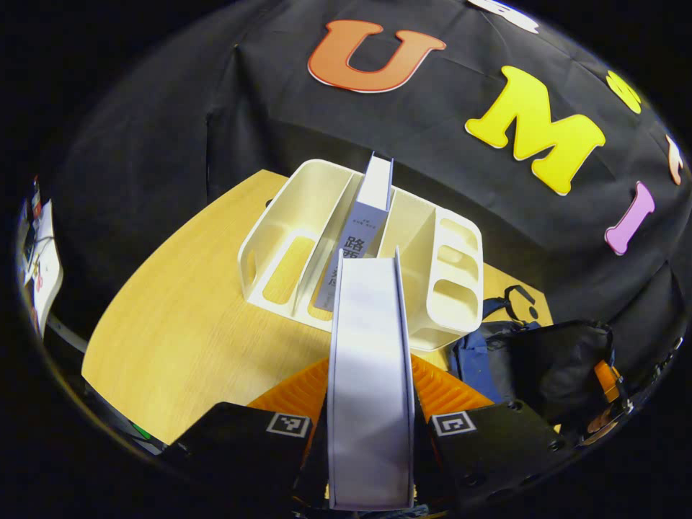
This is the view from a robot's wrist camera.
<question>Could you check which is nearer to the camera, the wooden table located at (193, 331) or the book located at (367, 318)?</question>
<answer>book</answer>
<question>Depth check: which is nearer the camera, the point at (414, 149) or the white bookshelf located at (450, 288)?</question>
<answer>white bookshelf located at (450, 288)</answer>
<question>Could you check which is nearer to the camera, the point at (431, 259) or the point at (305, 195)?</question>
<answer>point at (431, 259)</answer>
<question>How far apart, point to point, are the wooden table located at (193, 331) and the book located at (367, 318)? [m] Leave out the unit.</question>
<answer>0.303</answer>
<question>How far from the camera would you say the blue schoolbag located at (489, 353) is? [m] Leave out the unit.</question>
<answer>0.365</answer>
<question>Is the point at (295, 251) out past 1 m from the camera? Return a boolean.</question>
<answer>False</answer>
